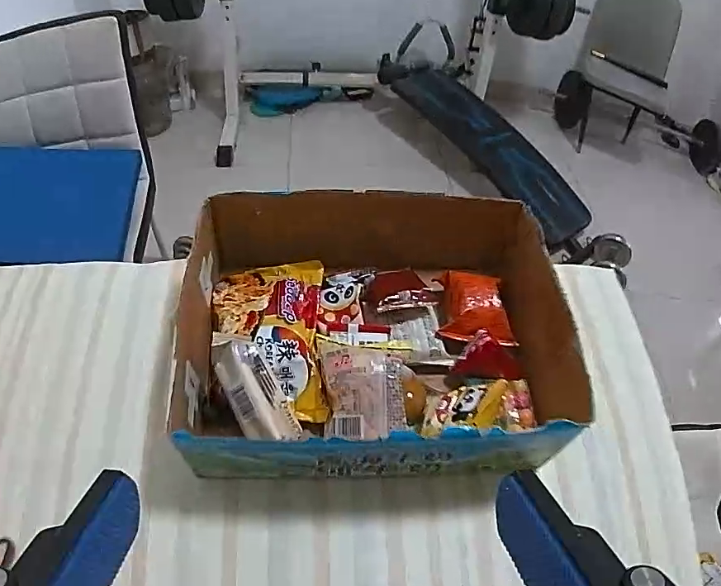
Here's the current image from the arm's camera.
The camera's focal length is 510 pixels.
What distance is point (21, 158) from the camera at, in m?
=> 0.890 m.
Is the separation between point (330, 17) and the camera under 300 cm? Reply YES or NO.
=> YES.
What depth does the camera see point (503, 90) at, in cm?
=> 228.8 cm.
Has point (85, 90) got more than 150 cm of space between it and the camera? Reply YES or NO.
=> NO.
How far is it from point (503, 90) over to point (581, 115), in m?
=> 0.426 m.
